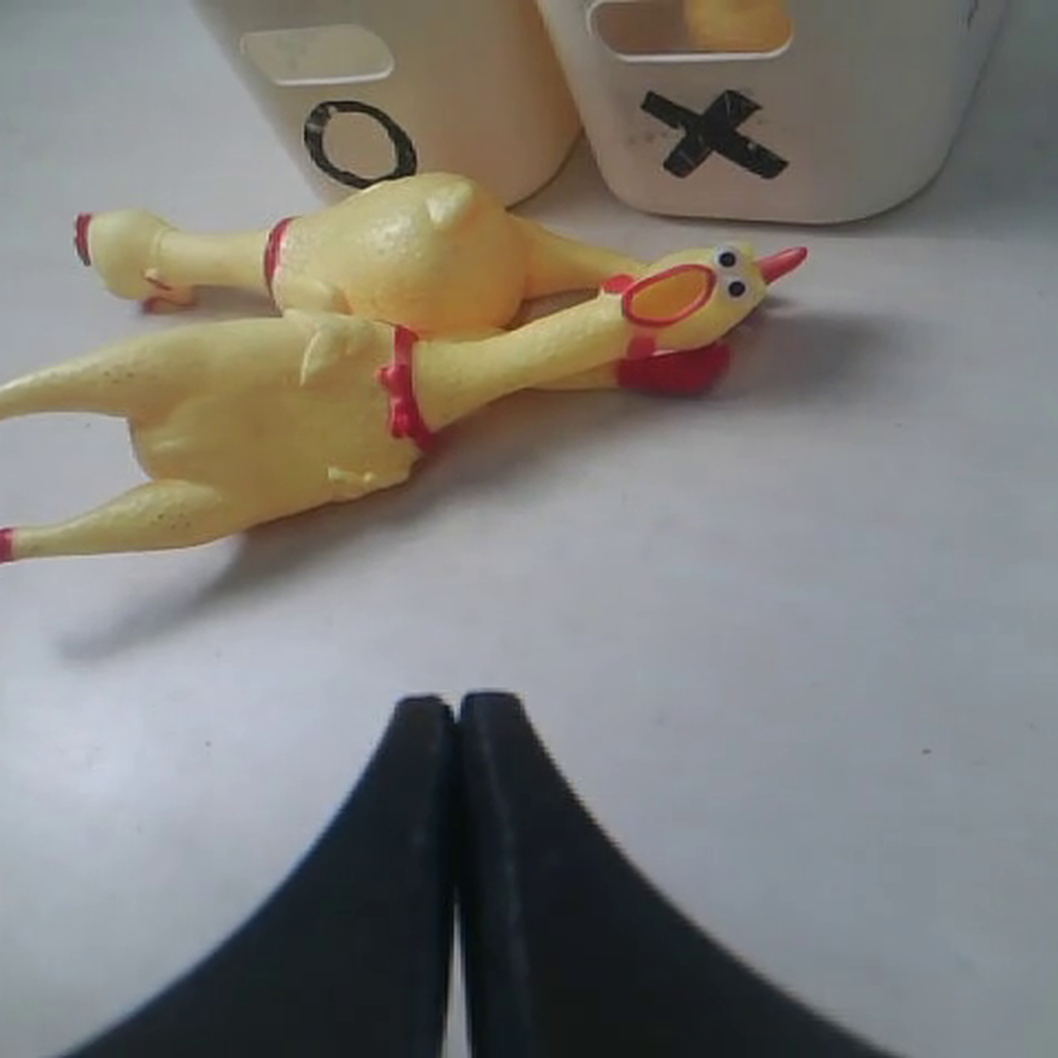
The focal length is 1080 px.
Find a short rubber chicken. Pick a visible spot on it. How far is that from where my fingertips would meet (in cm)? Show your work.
Where the fingertips would meet: pixel (452, 771), depth ≈ 12.0 cm
Short rubber chicken: pixel (263, 419), depth ≈ 44.1 cm
Forward = object depth - fingertip depth = 44.1 - 12.0 = 32.1 cm
Right of the fingertips ≈ -7.8 cm
Down from the fingertips ≈ -5.8 cm
Distance = √(forward² + right² + down²) = √(32.1² + (-7.8)² + (-5.8)²) = 33.5 cm
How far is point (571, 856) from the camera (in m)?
0.083
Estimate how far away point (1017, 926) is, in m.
0.299
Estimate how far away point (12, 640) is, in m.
0.501
